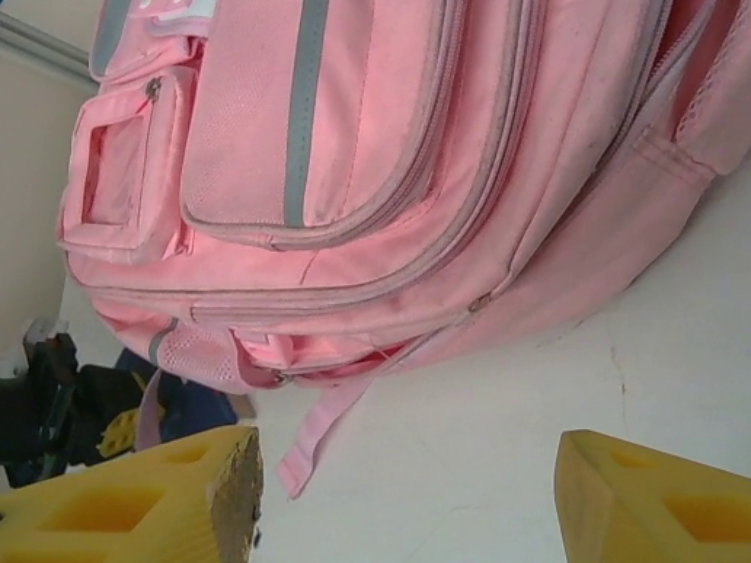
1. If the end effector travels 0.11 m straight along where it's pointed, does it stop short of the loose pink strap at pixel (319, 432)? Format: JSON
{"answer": true}
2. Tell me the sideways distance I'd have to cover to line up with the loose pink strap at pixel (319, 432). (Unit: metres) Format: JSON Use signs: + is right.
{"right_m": -0.052}
